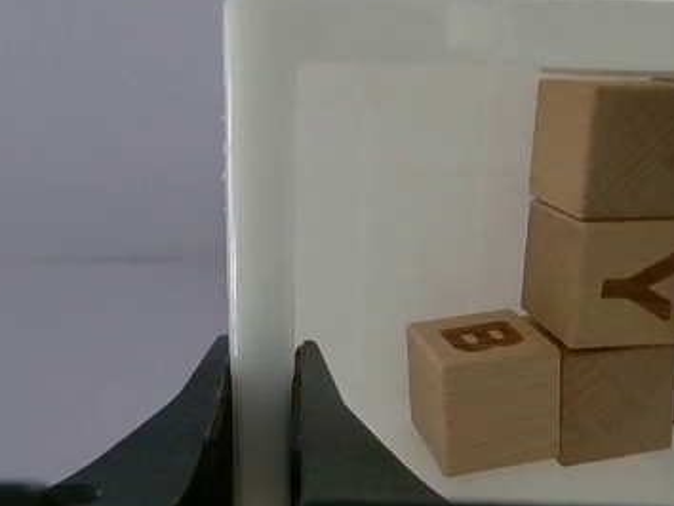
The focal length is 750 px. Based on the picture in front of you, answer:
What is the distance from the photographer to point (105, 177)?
0.67m

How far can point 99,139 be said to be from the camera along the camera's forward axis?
24.67 inches

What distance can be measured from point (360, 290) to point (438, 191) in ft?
0.11

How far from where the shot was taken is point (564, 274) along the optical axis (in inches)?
7.41

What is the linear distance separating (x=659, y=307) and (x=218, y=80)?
47.0cm

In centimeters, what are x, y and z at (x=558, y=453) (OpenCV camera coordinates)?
(5.7, 5.2, 19.6)

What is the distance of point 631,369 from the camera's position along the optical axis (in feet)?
0.63

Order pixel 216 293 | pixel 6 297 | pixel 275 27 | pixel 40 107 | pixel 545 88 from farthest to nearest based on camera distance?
pixel 216 293 → pixel 6 297 → pixel 40 107 → pixel 545 88 → pixel 275 27

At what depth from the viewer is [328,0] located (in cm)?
10.2

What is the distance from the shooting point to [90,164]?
648mm

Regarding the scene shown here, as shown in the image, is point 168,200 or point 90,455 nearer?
point 90,455

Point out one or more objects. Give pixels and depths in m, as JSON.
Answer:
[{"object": "container wall", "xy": [263, 177], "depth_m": 0.107}]

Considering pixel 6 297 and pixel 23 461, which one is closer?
pixel 23 461

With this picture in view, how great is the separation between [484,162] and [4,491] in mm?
181

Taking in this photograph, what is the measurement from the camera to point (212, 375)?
116 mm

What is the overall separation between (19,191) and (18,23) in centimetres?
18.6

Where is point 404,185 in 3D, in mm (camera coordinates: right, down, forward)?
(18, -18, 204)

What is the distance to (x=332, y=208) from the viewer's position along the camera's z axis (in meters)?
0.20
